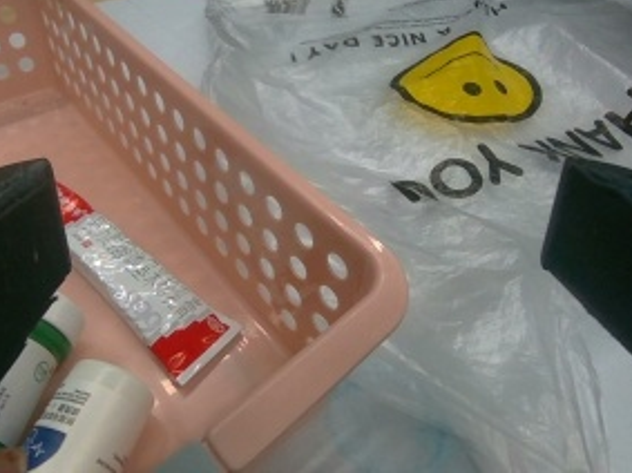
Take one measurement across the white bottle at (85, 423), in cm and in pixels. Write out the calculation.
Actual span ~ 2.9 cm
Opposite edges: (47, 406), (132, 445)
Span in pixels = sqrt((132 - 47)**2 + (445 - 406)**2) = 94 px
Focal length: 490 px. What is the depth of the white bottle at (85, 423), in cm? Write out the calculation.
Depth = focal length * actual span / span in pixels = 490 * 2.9 / 94 = 15.1 cm
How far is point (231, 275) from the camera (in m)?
0.211
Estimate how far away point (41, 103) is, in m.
0.304
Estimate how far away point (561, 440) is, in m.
0.179
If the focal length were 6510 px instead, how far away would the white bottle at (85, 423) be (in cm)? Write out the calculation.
Depth = focal length * actual span / span in pixels = 6510 * 2.9 / 94 = 200.8 cm
